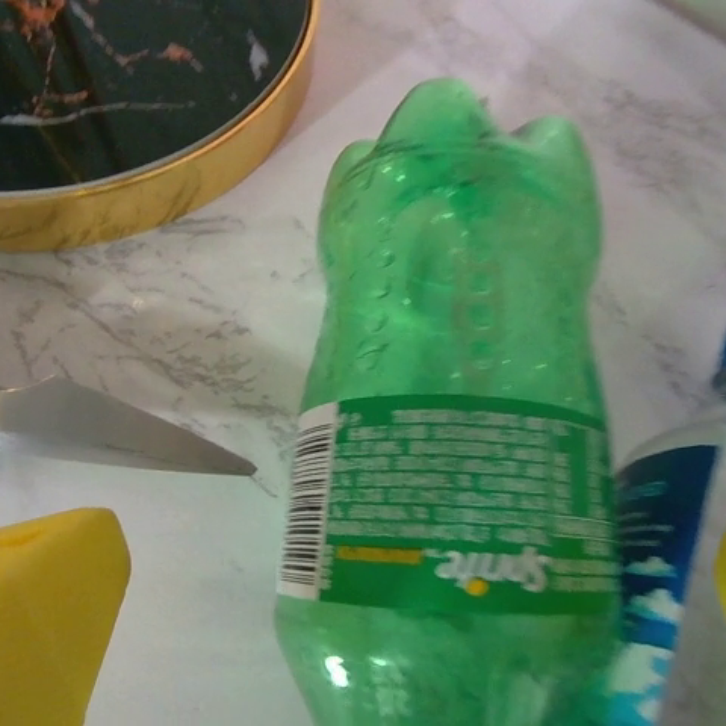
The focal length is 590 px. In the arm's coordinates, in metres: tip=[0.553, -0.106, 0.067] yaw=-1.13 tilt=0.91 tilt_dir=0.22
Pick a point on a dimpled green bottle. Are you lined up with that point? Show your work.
Dimpled green bottle: at (456, 439)
Where the gripper would land, going straight down: (421, 544)
Gap right in the picture ≈ 0.001 m
Gap up in the picture ≈ 0.015 m
Picture right, in the arm's axes = (cos(yaw), sin(yaw)) = (cos(-1.13), sin(-1.13)) = (0.427, -0.904)
Picture up, in the arm's axes = (-sin(yaw), cos(yaw)) = (0.904, 0.427)
Move = gap right * picture right + gap up * picture up = 0.001 * (0.427, -0.904) + 0.015 * (0.904, 0.427) = (0.014, 0.006) m
New position = tip + move = (0.553, -0.106) + (0.014, 0.006) = (0.567, -0.100) m
Length of the move = sqrt(0.014^2 + 0.006^2) = 0.015 m
Lined up (within 0.02 m)? 0.015 < 0.02, so yes
